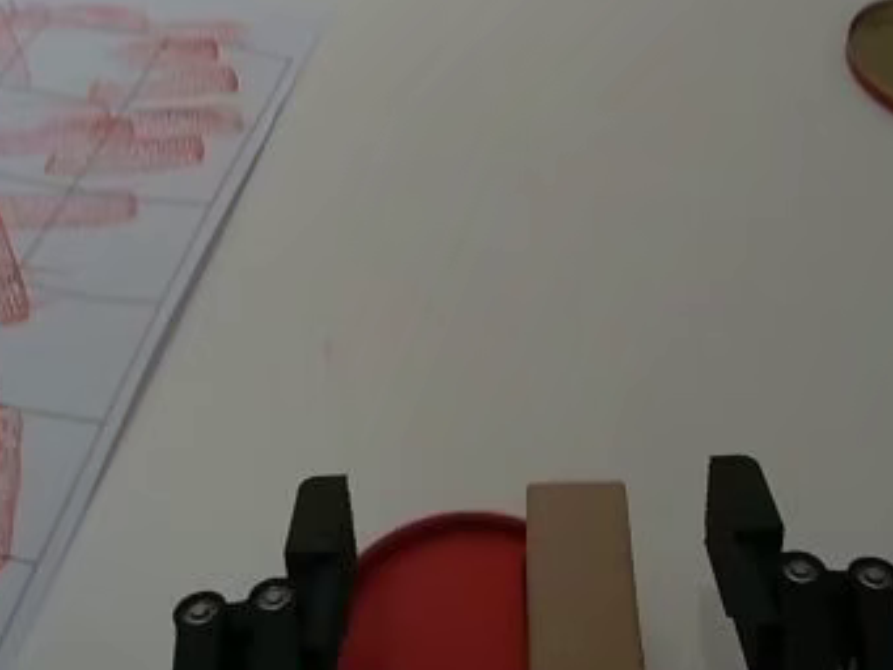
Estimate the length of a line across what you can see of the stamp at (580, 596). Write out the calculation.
True size ≈ 2.0 cm
Opposite edges: (526, 598), (636, 595)
Size in the image = √((636 − 526)² + (598 − 595)²) = 110 px
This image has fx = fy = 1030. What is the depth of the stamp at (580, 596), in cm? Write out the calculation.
Depth = focal length × true size ÷ size in the image = 1030 × 2.0 ÷ 110 = 18.7 cm
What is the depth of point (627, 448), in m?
0.241
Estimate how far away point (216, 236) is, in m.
0.270
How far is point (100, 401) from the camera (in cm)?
23.6
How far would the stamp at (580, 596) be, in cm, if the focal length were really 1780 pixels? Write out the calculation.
Depth = focal length × true size ÷ size in the image = 1780 × 2.0 ÷ 110 = 32.4 cm
